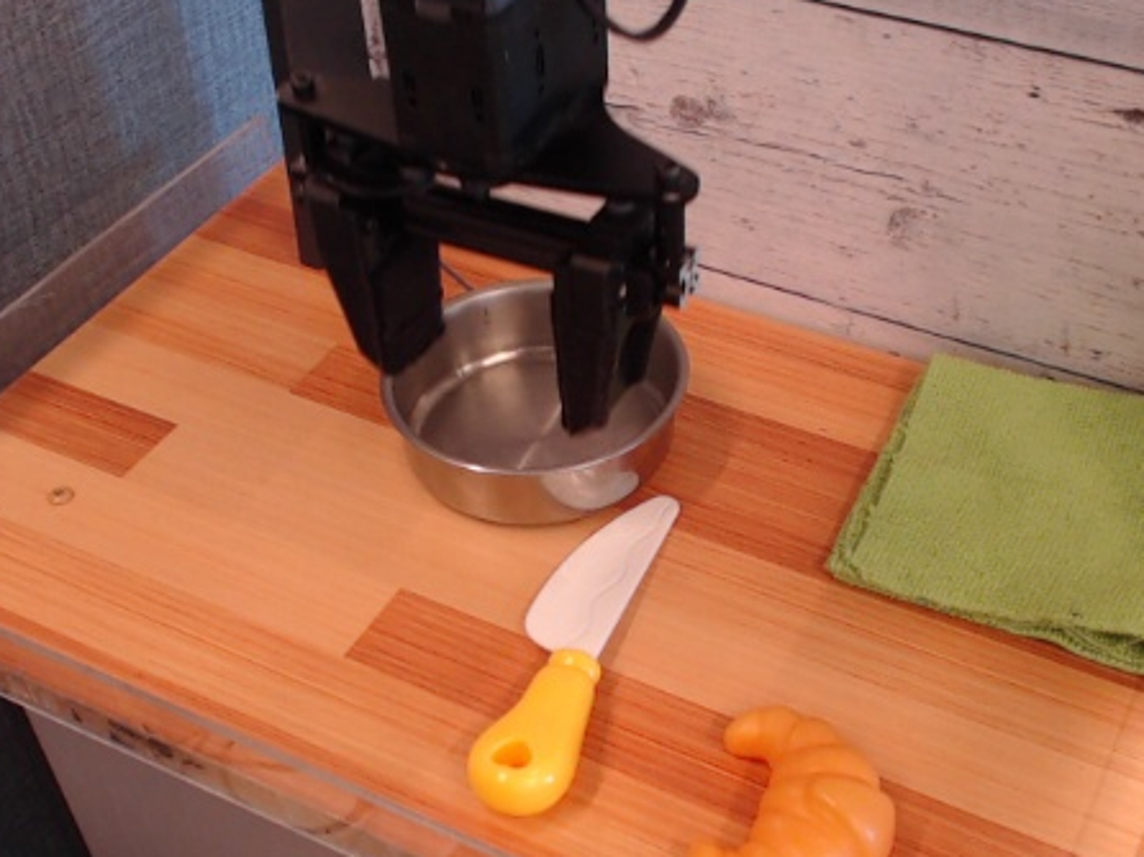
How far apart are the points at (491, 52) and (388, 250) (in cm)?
7.1
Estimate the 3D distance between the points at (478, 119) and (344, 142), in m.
0.051
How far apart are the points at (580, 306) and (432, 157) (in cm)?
4.4
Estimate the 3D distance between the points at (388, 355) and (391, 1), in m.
0.094
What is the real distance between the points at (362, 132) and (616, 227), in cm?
6.0
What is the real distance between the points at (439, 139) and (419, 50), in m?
0.020
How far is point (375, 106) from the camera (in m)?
0.343
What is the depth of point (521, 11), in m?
0.306
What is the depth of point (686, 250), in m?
0.332
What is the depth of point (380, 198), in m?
0.353
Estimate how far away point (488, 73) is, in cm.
30.7
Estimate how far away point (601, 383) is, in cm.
34.5
